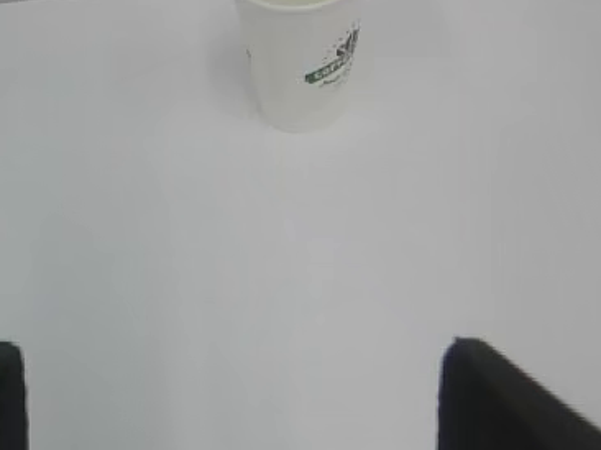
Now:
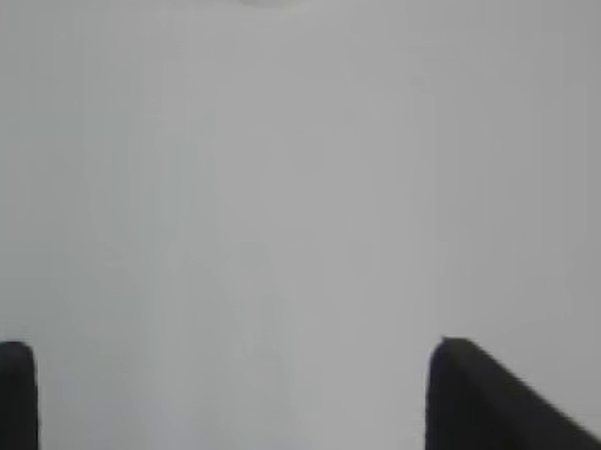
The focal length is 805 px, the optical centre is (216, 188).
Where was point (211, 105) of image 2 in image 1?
[244, 237]
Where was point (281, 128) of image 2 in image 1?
[313, 262]
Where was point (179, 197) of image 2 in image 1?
[216, 336]
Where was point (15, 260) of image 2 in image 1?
[59, 404]
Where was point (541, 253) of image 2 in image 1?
[575, 398]
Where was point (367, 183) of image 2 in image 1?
[399, 320]
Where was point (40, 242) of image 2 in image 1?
[82, 385]
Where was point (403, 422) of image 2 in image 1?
out of view
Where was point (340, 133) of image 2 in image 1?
[372, 267]
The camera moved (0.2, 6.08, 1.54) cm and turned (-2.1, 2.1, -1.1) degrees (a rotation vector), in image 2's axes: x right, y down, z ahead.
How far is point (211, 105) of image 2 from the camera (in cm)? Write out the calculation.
Match in image 1: (244, 237)
Lens distortion: small
Corrected for the turn = (244, 237) rotated by (2.1, -2.1, 1.1) degrees = (214, 208)
Shift in y = 208 - 105 = 103 px
Pixels from centre = 208 - 188 = 20 px
Depth = (focal length × move down - pixels from centre × move ahead) / shift = (805 × 6.08 - 20 × 1.54) / 103 = (4894.4 - 30.8) / 103 = 4863.6 / 103 = 47.2 cm
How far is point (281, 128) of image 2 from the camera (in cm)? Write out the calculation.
Match in image 1: (313, 262)
Lens distortion: small
Corrected for the turn = (313, 262) rotated by (2.1, -2.1, 1.1) degrees = (282, 234)
Shift in y = 234 - 128 = 106 px
Pixels from centre = 234 - 188 = 46 px
Depth = (focal length × move down - pixels from centre × move ahead) / shift = (805 × 6.08 - 46 × 1.54) / 106 = (4894.4 - 70.84) / 106 = 4823.56 / 106 = 45.5 cm
